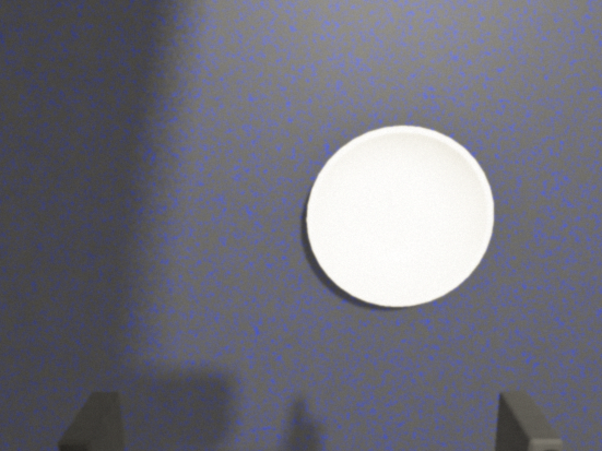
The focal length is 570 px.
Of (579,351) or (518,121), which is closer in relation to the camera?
(518,121)

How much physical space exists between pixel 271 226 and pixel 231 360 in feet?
0.332

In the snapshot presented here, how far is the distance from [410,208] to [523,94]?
3.84 inches

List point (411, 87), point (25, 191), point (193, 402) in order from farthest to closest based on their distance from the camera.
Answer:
point (193, 402) > point (25, 191) > point (411, 87)

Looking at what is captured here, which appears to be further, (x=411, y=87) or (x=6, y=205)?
(x=6, y=205)

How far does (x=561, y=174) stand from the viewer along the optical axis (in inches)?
14.25

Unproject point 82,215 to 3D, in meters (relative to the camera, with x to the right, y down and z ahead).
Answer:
(-0.144, -0.007, 0.378)

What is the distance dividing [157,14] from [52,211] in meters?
0.145

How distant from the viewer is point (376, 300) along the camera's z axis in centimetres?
35.4

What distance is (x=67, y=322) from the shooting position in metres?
0.397

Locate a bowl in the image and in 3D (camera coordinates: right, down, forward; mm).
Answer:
(400, 216), at (64, -6, 368)

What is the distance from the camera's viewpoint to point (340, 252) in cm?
36.3

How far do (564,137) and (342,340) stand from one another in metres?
0.194

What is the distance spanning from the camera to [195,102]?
1.173 ft

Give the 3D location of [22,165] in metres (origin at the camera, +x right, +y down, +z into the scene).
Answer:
(-0.180, -0.039, 0.371)

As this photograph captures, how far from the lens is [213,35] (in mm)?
347

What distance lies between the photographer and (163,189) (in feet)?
1.220

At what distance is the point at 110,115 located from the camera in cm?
36.1
